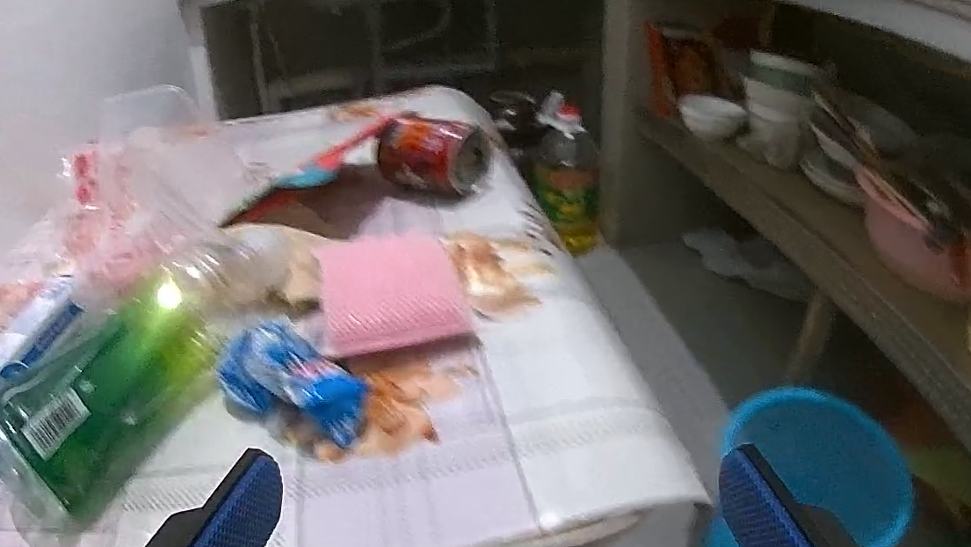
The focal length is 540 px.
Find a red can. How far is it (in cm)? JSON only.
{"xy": [442, 156], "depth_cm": 41.3}
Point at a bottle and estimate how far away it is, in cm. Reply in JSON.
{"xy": [564, 164], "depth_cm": 115.4}
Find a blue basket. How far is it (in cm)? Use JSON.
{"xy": [837, 462], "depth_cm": 59.1}
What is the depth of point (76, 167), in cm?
30.2
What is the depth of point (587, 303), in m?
0.343
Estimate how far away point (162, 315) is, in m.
0.233
